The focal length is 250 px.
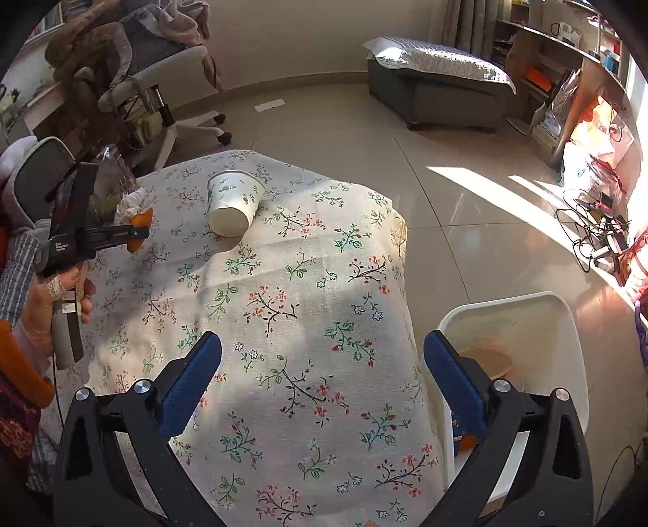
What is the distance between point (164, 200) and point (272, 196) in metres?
0.22

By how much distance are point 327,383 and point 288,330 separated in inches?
2.52

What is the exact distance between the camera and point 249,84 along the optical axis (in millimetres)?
1303

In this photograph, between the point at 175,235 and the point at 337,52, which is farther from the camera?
the point at 337,52

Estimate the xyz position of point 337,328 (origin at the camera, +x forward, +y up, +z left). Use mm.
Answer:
(225, -59, -12)

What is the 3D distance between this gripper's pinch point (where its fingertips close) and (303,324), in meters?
0.11

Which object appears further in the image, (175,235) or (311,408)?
(175,235)

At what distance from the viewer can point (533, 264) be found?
0.53m

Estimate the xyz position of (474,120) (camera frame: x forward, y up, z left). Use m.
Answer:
(0.875, 0.681, -0.708)

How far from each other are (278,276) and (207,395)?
14.6 centimetres

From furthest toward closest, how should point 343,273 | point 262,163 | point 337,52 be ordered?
point 337,52 → point 262,163 → point 343,273

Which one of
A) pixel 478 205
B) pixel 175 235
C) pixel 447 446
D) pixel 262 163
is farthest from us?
pixel 478 205

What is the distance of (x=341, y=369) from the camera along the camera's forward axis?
20.4 cm

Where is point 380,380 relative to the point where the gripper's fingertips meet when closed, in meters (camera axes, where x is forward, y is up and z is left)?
(0.065, -0.062, -0.047)

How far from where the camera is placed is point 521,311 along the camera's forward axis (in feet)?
0.78

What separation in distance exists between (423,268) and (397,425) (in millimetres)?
447

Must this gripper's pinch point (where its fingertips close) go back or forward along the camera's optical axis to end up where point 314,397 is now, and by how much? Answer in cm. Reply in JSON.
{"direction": "forward", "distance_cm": 6.3}

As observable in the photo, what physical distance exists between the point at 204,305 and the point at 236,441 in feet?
0.48

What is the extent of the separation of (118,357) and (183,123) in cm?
112.8

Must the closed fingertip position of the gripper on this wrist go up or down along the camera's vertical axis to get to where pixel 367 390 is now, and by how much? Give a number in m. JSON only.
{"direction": "down", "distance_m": 0.069}

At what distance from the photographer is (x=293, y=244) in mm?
285

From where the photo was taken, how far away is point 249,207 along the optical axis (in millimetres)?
292

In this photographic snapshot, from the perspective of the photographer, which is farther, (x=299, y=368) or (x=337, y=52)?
(x=337, y=52)

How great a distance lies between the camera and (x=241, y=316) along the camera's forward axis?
242mm

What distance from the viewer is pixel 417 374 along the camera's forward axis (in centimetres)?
19.7

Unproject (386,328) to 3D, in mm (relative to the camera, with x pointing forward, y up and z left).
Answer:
(217, -57, -57)

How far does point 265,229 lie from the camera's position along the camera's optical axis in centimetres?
30.7
